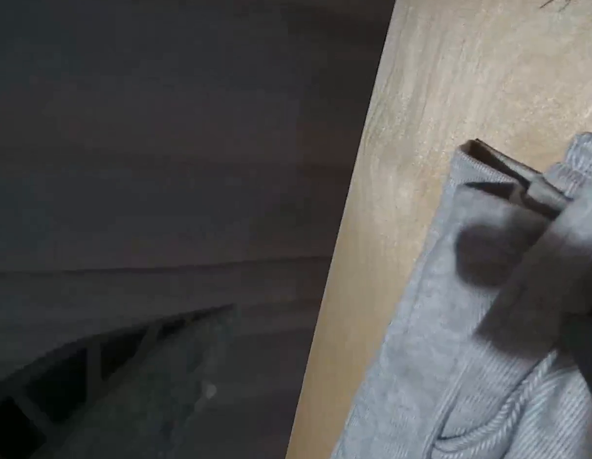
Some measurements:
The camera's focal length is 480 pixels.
[INFO] distance from camera to the spot at (265,158): 84.4 cm
[INFO] the spot at (539,261) depth from viewpoint: 12.3 cm
[INFO] Distance (the spot at (301,374), the spot at (113,122)): 68.4 cm
[INFO] camera range to the spot at (301,374): 111.5 cm
[INFO] the spot at (35,218) z-depth: 74.0 cm
[INFO] the spot at (113,122) camera range: 72.2 cm
[INFO] the spot at (35,218) to the spot at (582,401) dist: 77.8 cm
[INFO] the spot at (582,401) depth estimate: 11.9 cm
